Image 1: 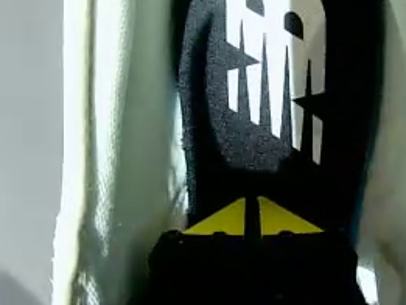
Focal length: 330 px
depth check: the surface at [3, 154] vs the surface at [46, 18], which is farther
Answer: The surface at [3, 154]
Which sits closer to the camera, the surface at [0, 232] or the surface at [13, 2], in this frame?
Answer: The surface at [13, 2]
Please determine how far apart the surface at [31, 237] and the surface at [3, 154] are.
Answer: 0.062 m
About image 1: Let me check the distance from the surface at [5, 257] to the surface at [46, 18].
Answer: 0.208 m
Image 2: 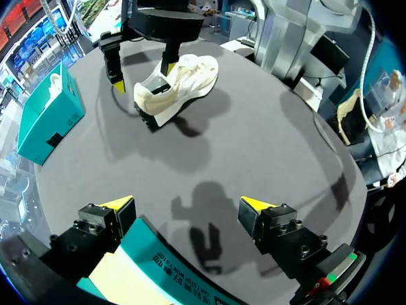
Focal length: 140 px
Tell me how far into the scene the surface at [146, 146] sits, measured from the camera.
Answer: 0.334 m
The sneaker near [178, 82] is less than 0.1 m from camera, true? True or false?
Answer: False
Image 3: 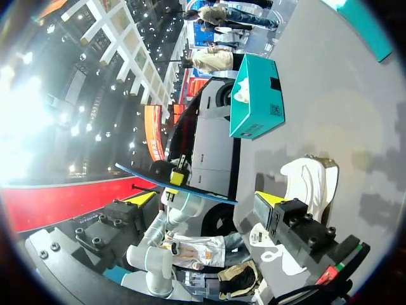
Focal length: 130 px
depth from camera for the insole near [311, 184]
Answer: 0.176 m
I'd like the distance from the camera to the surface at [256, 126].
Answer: 0.523 m
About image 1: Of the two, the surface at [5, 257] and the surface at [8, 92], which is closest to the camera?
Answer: The surface at [8, 92]
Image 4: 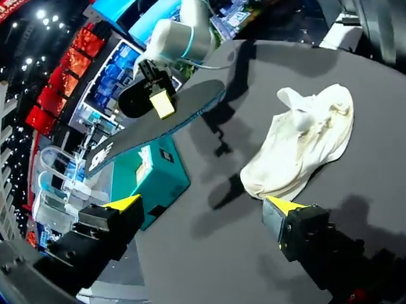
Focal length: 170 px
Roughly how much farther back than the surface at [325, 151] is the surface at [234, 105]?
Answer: 0.301 m
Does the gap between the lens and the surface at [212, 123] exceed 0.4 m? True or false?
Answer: True
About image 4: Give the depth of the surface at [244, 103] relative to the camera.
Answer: 0.495 m
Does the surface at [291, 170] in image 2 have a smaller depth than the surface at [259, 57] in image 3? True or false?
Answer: True
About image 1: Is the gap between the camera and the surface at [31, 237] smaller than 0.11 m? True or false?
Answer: False
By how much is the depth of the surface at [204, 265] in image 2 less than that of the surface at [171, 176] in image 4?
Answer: 0.222 m
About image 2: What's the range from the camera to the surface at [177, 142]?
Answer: 0.340 m
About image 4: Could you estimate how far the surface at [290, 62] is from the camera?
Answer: 0.418 m
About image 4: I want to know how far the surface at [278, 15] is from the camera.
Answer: 1.829 m
